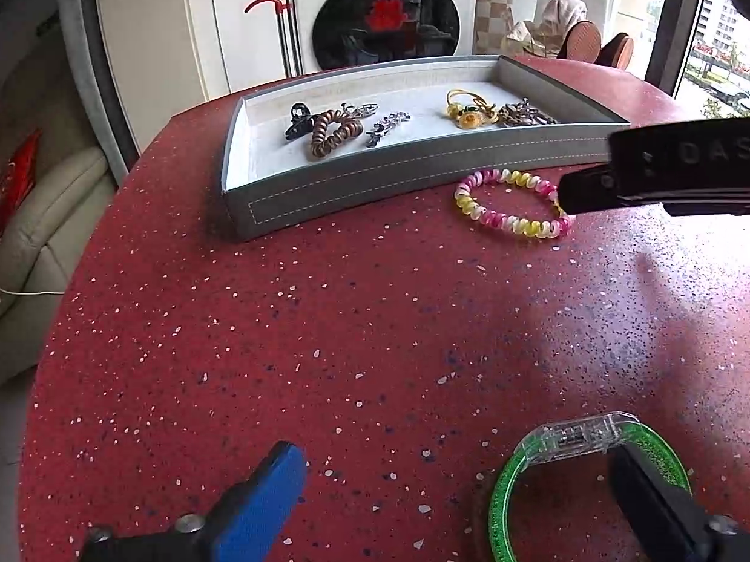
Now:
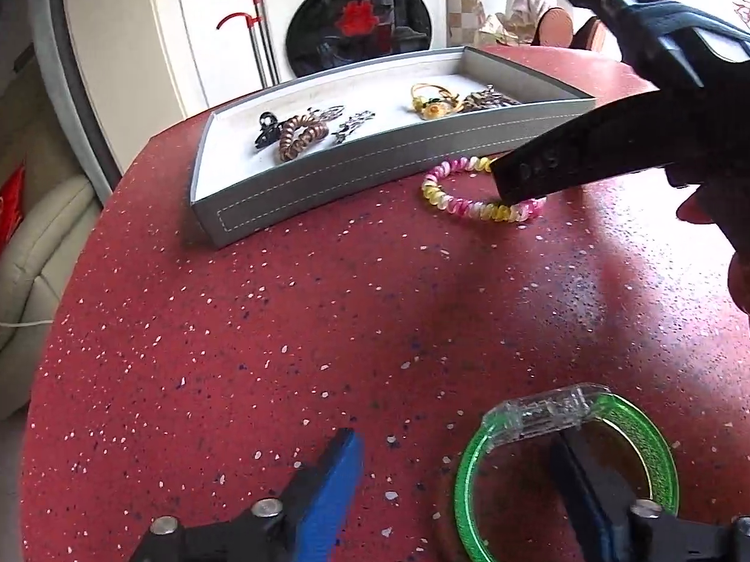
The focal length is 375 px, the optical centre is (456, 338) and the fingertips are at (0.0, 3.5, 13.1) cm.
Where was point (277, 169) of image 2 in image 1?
[313, 166]
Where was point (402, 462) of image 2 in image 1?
[436, 476]
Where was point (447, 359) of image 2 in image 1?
[483, 377]
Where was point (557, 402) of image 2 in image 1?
[589, 428]
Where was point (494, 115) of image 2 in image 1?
[530, 132]
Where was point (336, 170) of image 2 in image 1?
[374, 172]
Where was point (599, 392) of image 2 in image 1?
[628, 421]
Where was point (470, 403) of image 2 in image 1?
[504, 422]
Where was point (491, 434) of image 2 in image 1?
[529, 455]
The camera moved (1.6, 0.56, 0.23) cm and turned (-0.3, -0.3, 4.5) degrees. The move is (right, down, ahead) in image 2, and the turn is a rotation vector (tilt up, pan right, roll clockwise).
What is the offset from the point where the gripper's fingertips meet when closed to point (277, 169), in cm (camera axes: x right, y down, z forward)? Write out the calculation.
In image 1: (313, 166)
Lens distortion: too large to triangulate
Depth by eye ≈ 17.0 cm
Right of the camera ≈ -9.6 cm
Down from the camera ≈ -9.1 cm
Offset = (right, down, depth) - fingertips = (-9.6, -9.1, 17.0) - (0.0, 3.5, 13.1) = (-9.6, -12.6, 3.9) cm
Between the fingers? no
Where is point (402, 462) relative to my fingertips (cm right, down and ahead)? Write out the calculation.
In image 1: (436, 476)
Lens distortion: small
Without the rotation = (436, 476) rotated by (0.3, 0.3, -4.5) degrees = (449, 475)
Parallax in x = 449 - 402 = 47 px
Pixels from centre = 449 - 456 = -7 px
Depth = (focal length · move right - pixels from centre · move ahead) / parallax = (375 · 1.6 - (-7) · 0.23) / 47 = (600 - (-1.61)) / 47 = 601.61 / 47 = 12.8 cm
Right of the camera ≈ -2.0 cm
Down from the camera ≈ 4.4 cm
Offset = (right, down, depth) - fingertips = (-2.0, 4.4, 12.8) - (0.0, 3.5, 13.1) = (-2.0, 0.9, -0.3) cm
Between the fingers? yes
